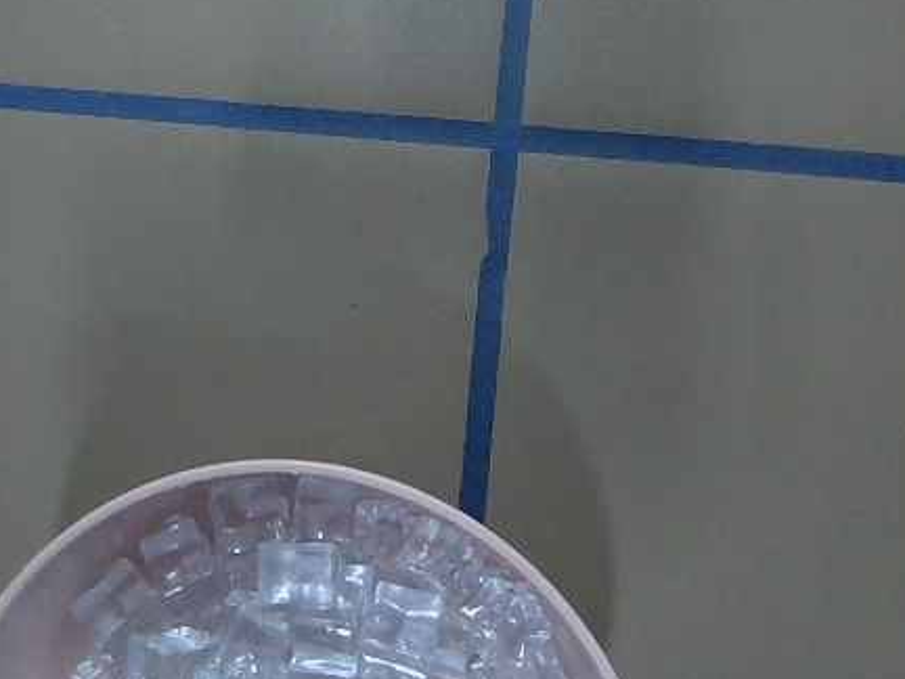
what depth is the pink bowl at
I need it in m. Around 0.298 metres.
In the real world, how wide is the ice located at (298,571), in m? Around 0.025 metres.
